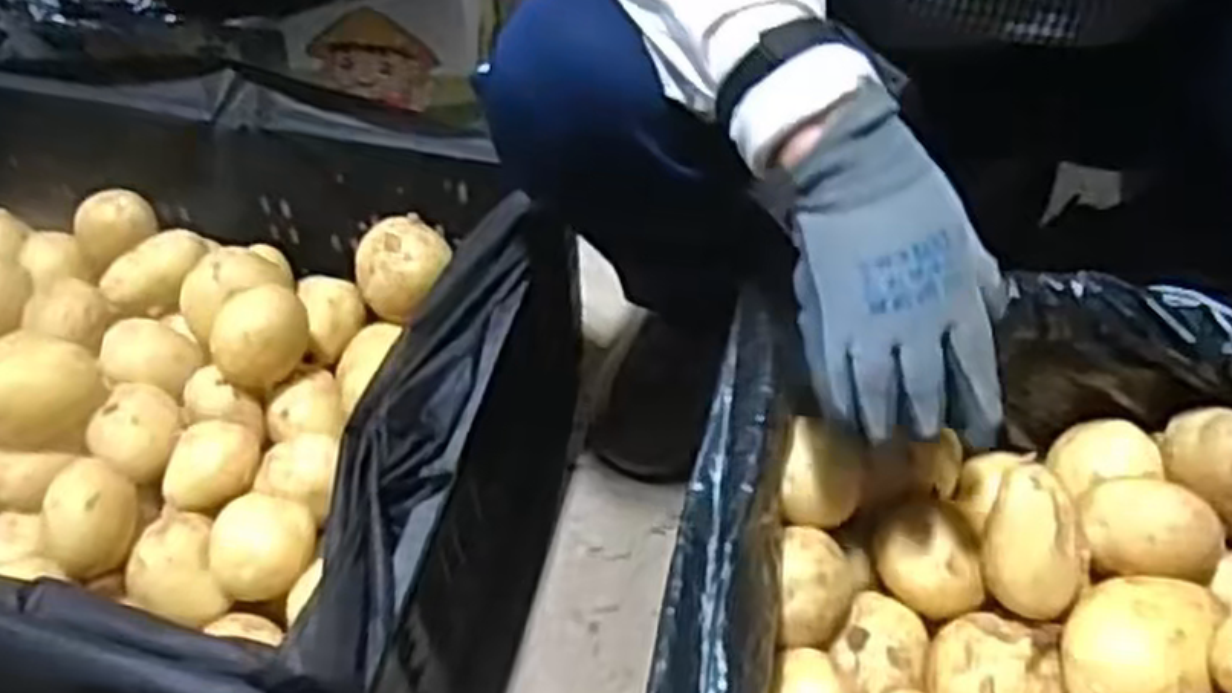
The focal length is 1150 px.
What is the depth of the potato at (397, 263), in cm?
84.3
